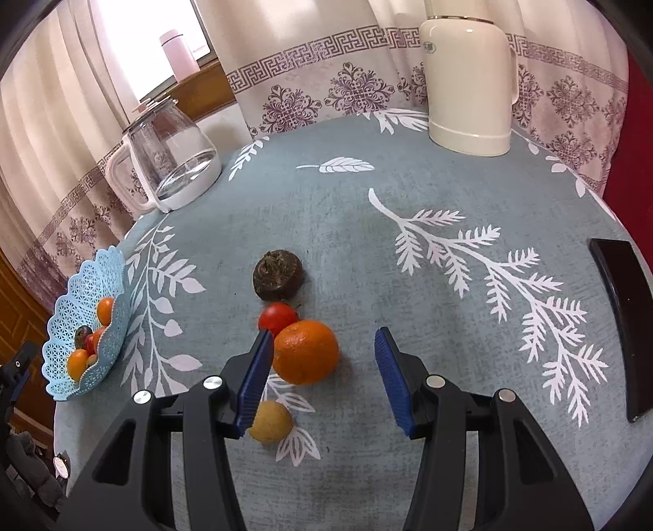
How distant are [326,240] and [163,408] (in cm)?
18.3

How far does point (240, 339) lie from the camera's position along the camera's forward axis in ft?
0.59

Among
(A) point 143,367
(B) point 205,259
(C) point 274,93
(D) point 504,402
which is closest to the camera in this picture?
(D) point 504,402

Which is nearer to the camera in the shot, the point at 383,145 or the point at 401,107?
the point at 383,145

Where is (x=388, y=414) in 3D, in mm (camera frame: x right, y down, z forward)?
(36, 82, 121)

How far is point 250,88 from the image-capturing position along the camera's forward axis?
38.9 cm

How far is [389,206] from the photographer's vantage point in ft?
0.74

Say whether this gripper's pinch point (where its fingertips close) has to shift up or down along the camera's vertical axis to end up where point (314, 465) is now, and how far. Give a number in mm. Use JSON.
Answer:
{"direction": "down", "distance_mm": 75}

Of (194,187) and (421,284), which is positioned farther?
(194,187)

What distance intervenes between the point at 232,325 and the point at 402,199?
189mm

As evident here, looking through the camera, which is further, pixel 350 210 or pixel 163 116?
pixel 163 116

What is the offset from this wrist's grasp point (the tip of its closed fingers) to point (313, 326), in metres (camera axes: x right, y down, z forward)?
(-0.007, -0.004, 0.010)

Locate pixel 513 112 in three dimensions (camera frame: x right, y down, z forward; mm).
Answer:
(425, -353, 358)

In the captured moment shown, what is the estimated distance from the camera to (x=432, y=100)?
0.26 meters

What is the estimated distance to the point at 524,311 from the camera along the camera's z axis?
5.05 inches

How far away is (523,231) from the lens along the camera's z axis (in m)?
0.17

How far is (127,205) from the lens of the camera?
325 mm

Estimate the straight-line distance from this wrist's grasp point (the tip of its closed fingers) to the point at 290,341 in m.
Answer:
0.02

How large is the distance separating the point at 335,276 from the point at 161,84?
2.750 feet

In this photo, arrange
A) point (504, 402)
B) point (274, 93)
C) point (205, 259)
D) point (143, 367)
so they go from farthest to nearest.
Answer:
point (274, 93), point (205, 259), point (143, 367), point (504, 402)

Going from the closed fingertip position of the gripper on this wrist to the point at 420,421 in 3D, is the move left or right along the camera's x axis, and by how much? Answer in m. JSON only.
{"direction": "right", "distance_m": 0.028}

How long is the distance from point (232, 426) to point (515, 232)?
9.21 inches

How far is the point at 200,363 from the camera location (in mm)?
175

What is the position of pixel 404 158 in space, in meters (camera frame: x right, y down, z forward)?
(0.099, -0.136, 0.277)

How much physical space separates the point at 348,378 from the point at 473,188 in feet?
0.70

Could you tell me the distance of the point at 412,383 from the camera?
77 millimetres

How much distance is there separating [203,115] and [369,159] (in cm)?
47.1
